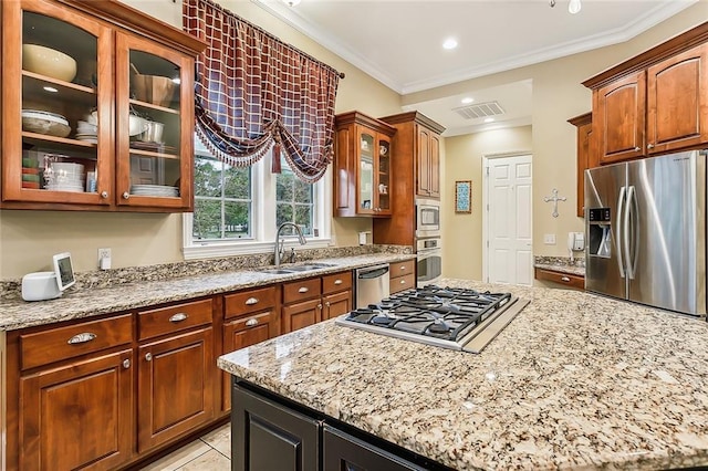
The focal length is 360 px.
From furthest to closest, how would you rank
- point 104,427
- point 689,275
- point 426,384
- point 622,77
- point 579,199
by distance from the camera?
point 579,199, point 622,77, point 689,275, point 104,427, point 426,384

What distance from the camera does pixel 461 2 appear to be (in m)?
3.18

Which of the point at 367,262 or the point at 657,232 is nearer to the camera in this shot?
the point at 657,232

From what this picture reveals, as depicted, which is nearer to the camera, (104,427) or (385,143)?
(104,427)

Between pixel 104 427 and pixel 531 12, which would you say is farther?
pixel 531 12

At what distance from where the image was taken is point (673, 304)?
8.21ft

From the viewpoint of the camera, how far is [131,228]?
2322 mm

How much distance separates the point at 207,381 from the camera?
2.13 m

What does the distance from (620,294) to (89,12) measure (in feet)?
12.9

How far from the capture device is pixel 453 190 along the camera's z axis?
21.1 feet

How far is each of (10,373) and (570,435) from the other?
1906 millimetres

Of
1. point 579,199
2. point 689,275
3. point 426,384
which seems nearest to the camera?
point 426,384

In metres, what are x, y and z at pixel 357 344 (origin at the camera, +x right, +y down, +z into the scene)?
(0.01, 0.34, 1.12)

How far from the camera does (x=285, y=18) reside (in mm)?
3336

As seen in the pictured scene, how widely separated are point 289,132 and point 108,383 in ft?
7.76

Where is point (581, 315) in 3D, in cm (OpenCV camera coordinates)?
(92, 33, 147)

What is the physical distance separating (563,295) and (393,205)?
267cm

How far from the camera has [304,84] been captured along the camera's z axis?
349 cm

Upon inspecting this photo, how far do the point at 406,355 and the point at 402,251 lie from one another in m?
3.32

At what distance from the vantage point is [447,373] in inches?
35.4

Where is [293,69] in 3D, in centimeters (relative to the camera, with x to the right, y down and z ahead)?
(-56, -155, 337)

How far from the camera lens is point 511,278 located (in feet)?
19.1

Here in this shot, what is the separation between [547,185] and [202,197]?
3542mm
